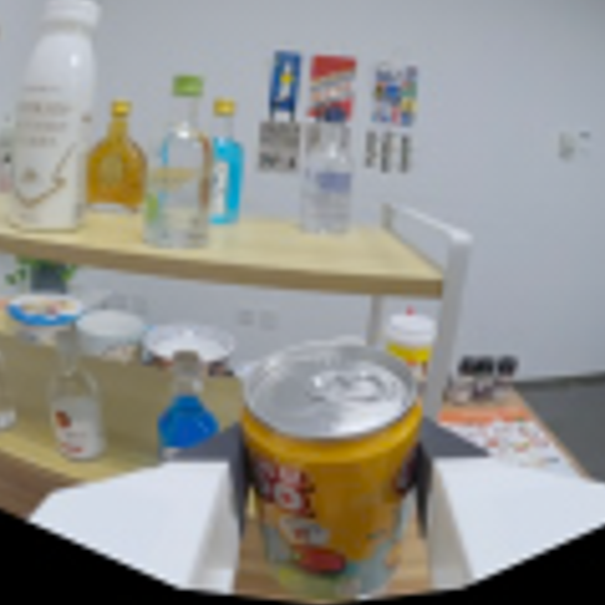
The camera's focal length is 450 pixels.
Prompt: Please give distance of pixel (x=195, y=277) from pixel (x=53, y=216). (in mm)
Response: roughly 102mm

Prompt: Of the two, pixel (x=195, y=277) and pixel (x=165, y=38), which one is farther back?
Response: My answer is pixel (x=165, y=38).

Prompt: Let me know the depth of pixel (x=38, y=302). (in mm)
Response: Estimated at 695mm.

